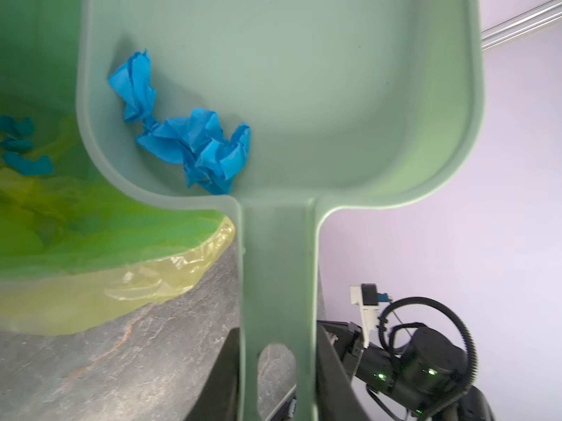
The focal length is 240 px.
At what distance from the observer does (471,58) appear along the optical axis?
0.087 meters

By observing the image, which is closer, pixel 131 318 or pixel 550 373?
pixel 131 318

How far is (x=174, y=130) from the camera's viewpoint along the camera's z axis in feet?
0.358

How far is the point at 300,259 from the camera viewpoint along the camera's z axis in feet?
0.242

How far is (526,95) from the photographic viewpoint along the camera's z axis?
1.930 ft

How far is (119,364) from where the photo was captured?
0.310 m

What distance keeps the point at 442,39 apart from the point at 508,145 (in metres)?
0.714

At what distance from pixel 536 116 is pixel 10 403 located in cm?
102.0

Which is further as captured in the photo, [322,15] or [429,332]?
[429,332]

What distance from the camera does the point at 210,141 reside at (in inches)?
4.41

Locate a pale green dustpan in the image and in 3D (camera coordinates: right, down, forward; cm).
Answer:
(331, 108), at (2.5, -4.7, 11.9)

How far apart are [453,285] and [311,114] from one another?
77.1 cm

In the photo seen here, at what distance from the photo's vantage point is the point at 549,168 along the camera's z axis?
0.576 metres

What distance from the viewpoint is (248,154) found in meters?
0.120

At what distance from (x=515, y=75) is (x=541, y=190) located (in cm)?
26.6

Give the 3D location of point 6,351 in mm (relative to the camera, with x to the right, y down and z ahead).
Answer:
(-281, 134, 232)

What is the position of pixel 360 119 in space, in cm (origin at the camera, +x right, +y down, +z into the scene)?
(3.9, -4.2, 11.8)

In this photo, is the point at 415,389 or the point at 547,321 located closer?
the point at 415,389
